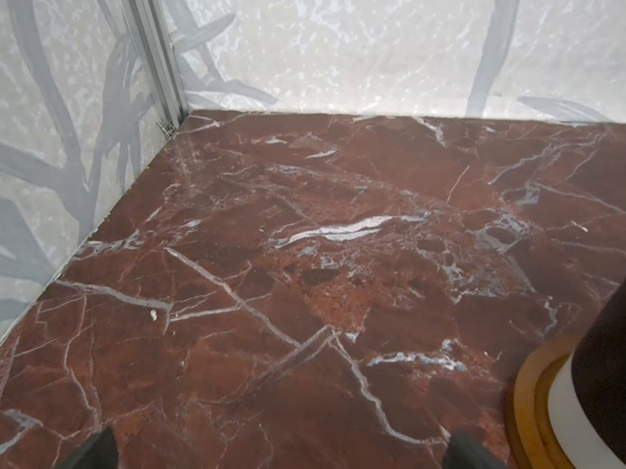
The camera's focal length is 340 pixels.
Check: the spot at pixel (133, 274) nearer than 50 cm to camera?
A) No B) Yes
B
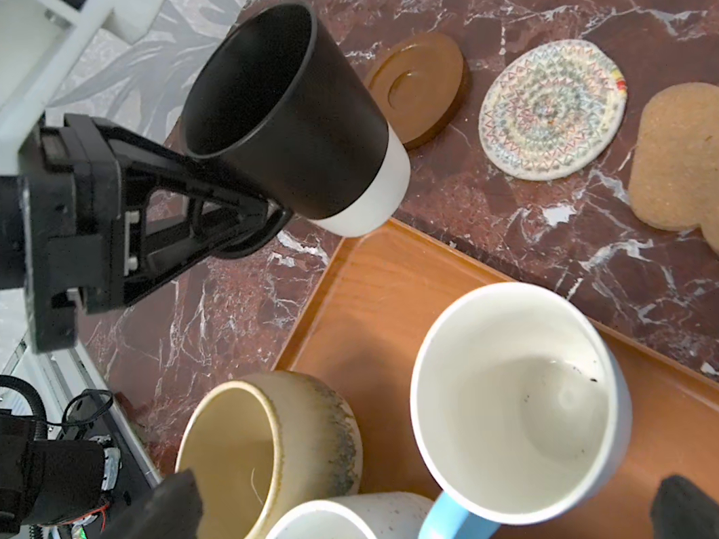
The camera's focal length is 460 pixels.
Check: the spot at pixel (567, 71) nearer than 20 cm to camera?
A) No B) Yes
A
